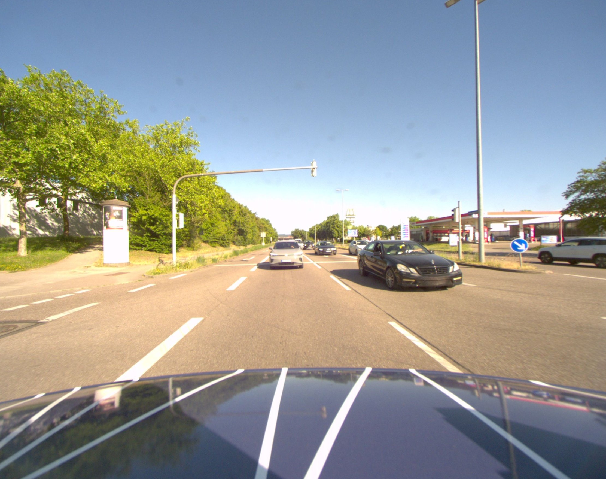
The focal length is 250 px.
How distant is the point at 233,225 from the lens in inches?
1620

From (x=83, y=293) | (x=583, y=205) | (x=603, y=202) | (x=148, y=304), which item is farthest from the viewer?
(x=603, y=202)

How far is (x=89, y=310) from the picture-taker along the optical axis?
6.17 meters

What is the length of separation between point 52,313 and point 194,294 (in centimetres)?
351

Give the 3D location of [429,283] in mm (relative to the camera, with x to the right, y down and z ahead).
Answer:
(3748, 1329, 7777)

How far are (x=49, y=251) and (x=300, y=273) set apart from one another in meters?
21.4

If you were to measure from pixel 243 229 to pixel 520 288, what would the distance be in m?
50.5

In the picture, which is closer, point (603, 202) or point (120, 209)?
point (120, 209)

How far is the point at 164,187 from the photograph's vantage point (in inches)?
904

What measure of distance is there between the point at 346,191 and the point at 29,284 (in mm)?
40852

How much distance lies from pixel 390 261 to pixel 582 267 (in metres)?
14.7

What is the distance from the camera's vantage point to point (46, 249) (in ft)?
61.8

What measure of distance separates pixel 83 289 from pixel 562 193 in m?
35.9

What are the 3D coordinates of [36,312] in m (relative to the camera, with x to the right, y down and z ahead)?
(-7.05, 1.92, 5.99)

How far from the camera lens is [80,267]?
14.4 metres

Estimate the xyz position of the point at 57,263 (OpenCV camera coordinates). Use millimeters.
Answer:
(-16352, 1602, 15231)

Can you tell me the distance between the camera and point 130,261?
16596 millimetres

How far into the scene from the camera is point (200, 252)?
27.9 metres

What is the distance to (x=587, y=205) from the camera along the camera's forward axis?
75.9 ft

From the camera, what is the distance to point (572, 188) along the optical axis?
23663mm

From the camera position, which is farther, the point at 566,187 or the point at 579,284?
the point at 566,187

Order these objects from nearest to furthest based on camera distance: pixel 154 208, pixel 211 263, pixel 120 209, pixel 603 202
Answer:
1. pixel 120 209
2. pixel 211 263
3. pixel 154 208
4. pixel 603 202

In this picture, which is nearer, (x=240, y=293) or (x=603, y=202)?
(x=240, y=293)
